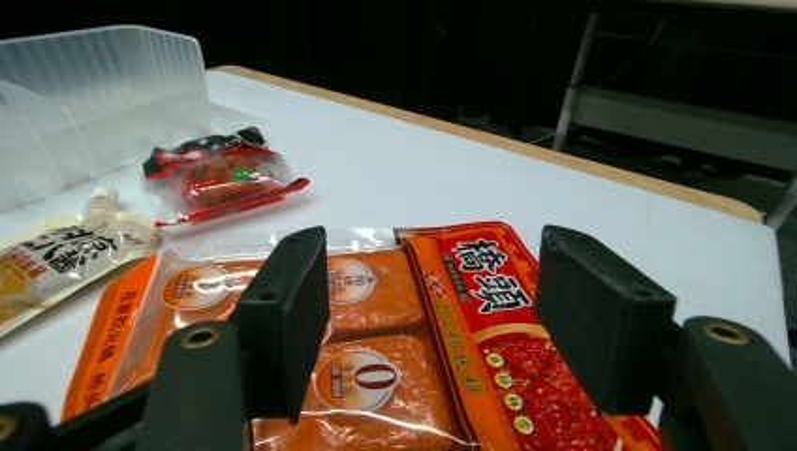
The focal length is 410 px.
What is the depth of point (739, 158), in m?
1.421
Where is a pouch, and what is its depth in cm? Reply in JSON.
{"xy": [57, 254], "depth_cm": 25.4}
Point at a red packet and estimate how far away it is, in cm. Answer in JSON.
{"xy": [222, 173], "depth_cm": 33.3}
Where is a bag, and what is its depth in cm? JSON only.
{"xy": [395, 329], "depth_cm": 21.0}
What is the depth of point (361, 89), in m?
1.752
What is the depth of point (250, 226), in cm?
31.3
